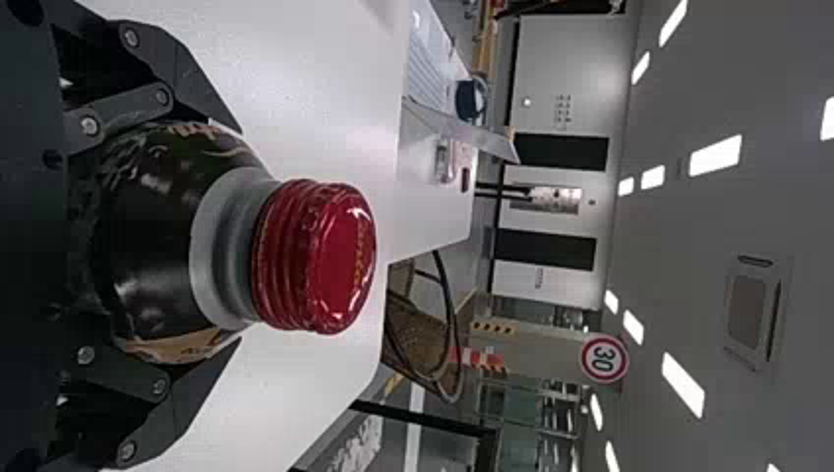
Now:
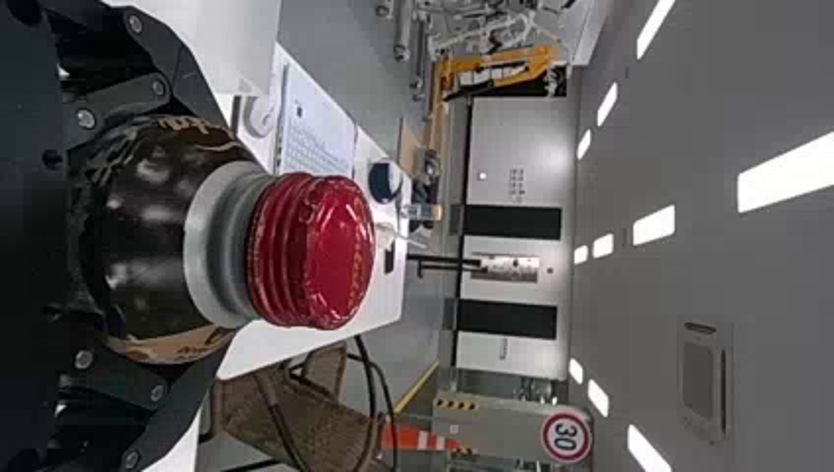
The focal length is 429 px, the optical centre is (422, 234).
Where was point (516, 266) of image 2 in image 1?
[557, 197]
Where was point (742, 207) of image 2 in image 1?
[825, 135]
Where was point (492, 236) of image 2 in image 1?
[532, 166]
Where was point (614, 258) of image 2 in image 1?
[665, 190]
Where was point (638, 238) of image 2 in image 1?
[695, 169]
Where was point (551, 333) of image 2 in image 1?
[589, 264]
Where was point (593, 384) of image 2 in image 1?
[628, 314]
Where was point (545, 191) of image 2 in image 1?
[593, 119]
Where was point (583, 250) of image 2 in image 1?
[629, 182]
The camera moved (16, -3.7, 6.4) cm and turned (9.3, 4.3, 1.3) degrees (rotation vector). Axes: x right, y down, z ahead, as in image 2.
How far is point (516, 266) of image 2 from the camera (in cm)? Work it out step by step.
Same point in image 1: (557, 197)
Lens distortion: small
With the camera's turn undone = (557, 197) rotated by (-9.3, -4.3, -1.3) degrees = (522, 264)
Parallax in x = 522 - 516 = 6 px, too small to triangulate
Depth ≈ 882.6 cm
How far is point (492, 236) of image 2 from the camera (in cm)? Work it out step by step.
Same point in image 1: (532, 166)
Lens distortion: small
With the camera's turn undone = (532, 166) rotated by (-9.3, -4.3, -1.3) degrees = (496, 235)
Parallax in x = 496 - 492 = 4 px, too small to triangulate
Depth ≈ 893.3 cm
